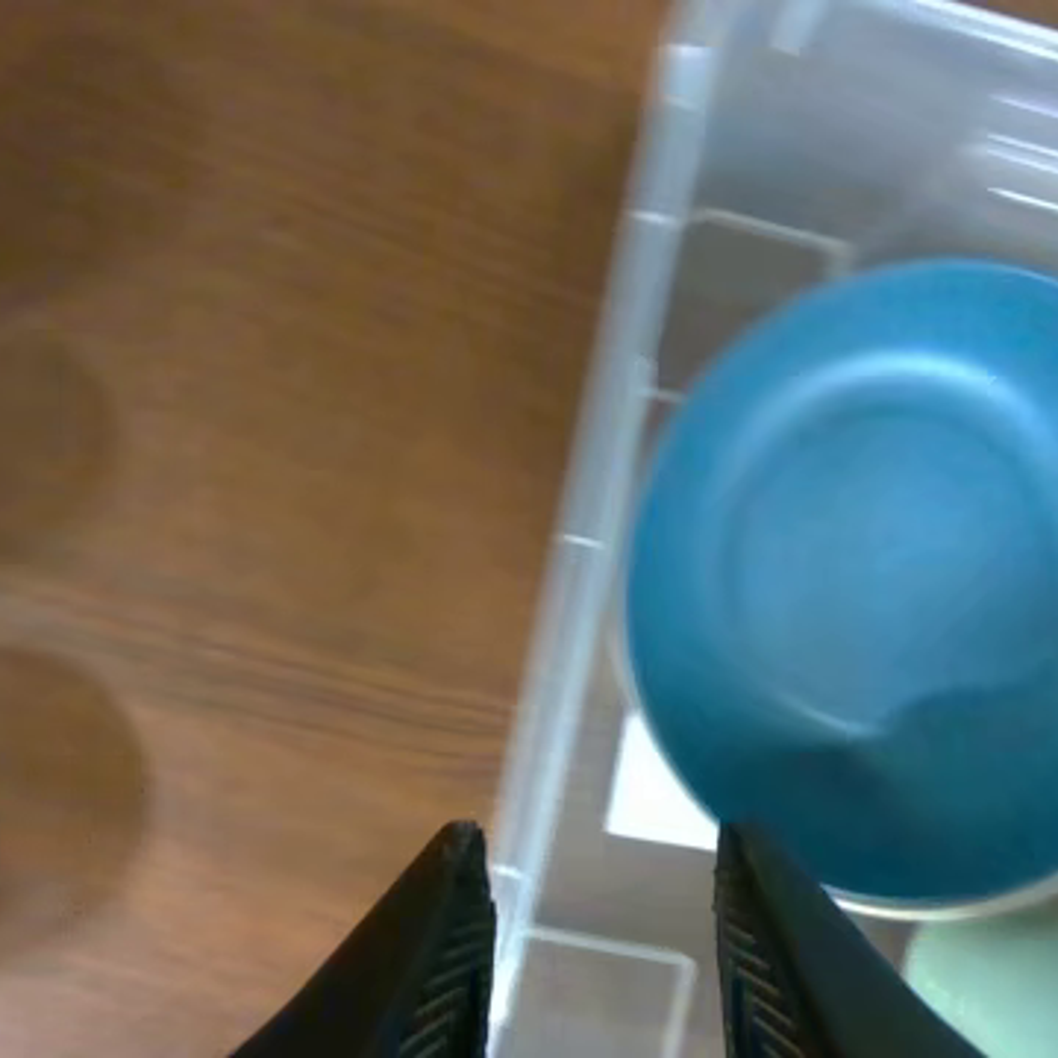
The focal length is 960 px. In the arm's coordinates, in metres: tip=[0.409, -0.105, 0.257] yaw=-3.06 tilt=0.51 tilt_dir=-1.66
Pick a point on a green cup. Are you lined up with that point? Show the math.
Green cup: pixel (1053, 985)
Going straight down, the gripper lands at: (540, 652)
Gap right in the image: about 0.173 m
Gap up in the image: about -0.106 m
Image right, in the arm's axes = (cos(yaw), sin(yaw)) = (cos(-3.06), sin(-3.06)) = (-0.997, -0.082)
Image up, in the arm's axes = (-sin(yaw), cos(yaw)) = (0.082, -0.997)
Move = gap right * image right + gap up * image up = 0.173 * (-0.997, -0.082) + (-0.106) * (0.082, -0.997) = (-0.181, 0.091) m
New position = tip + move = (0.409, -0.105) + (-0.181, 0.091) = (0.228, -0.014) m
Length of the move = sqrt((-0.181)^2 + 0.091^2) = 0.203 m
Lined up (within 0.02 m)? 0.203 >= 0.02, so no
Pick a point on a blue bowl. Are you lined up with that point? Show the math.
Blue bowl: pixel (941, 603)
Going straight down, the gripper lands at: (540, 652)
Gap right in the image: about 0.146 m
Gap up in the image: about 0.020 m
Image right, in the arm's axes = (cos(yaw), sin(yaw)) = (cos(-3.06), sin(-3.06)) = (-0.997, -0.082)
Image up, in the arm's axes = (-sin(yaw), cos(yaw)) = (0.082, -0.997)
Move = gap right * image right + gap up * image up = 0.146 * (-0.997, -0.082) + 0.020 * (0.082, -0.997) = (-0.144, -0.032) m
New position = tip + move = (0.409, -0.105) + (-0.144, -0.032) = (0.265, -0.137) m
Length of the move = sqrt((-0.144)^2 + (-0.032)^2) = 0.148 m
Lined up (within 0.02 m)? 0.148 >= 0.02, so no
